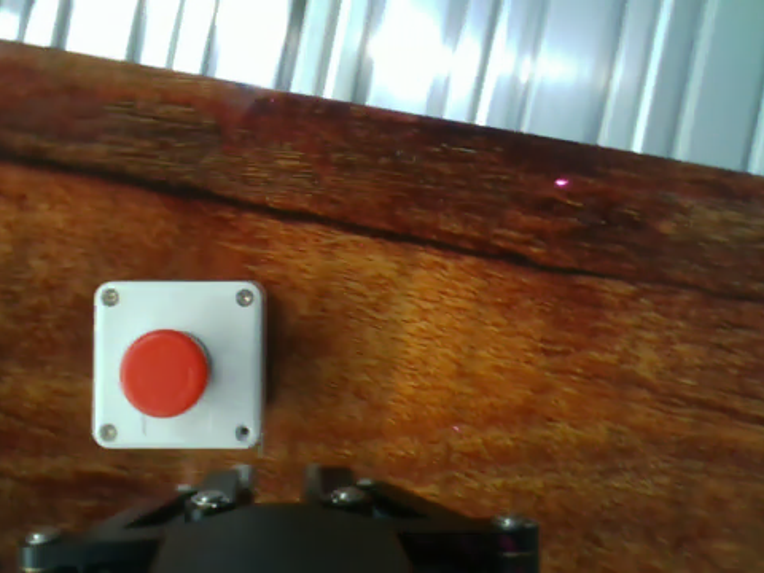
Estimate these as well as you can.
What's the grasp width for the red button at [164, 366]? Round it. 0.03 m.
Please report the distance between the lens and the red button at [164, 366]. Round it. 0.28 m.
